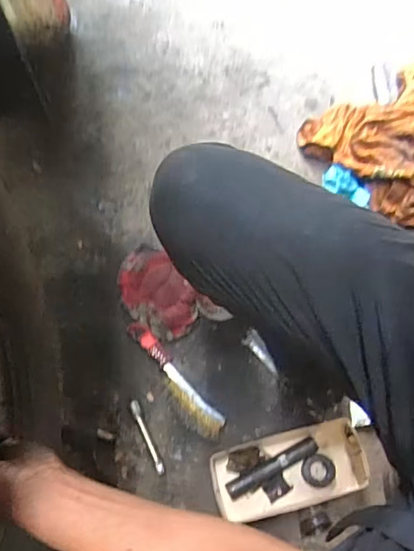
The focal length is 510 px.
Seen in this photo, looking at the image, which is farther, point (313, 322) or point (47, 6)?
point (47, 6)

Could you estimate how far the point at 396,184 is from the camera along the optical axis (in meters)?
0.915

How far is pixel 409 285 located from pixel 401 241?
0.042 meters

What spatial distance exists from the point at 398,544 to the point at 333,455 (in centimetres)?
38.3

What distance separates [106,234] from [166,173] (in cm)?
51.4

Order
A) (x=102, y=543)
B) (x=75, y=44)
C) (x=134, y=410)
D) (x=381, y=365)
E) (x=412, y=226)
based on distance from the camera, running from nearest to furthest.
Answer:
(x=102, y=543), (x=381, y=365), (x=134, y=410), (x=412, y=226), (x=75, y=44)

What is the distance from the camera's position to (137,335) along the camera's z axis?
33.92 inches

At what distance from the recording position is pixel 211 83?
110.3cm

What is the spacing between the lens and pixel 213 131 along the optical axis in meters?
1.054

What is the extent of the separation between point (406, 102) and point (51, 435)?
2.801 feet

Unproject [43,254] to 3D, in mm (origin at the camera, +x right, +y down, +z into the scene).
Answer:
(-294, -33, 924)

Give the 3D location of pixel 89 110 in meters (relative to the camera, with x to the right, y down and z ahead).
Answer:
(-0.229, -0.313, 1.047)

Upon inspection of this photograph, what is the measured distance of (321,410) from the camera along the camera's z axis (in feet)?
2.624

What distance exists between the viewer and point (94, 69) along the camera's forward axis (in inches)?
44.26

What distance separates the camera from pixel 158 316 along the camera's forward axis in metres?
0.866

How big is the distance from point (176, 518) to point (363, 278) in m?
0.255

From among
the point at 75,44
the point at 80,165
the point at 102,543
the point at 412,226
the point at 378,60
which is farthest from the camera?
the point at 378,60

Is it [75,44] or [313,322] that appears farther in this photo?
[75,44]

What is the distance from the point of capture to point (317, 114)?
3.479ft

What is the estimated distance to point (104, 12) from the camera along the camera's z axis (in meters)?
1.207

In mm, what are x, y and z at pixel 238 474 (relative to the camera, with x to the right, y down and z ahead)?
(49, 314, 761)

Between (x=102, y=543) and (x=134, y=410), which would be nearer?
(x=102, y=543)

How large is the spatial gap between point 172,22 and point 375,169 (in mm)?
561
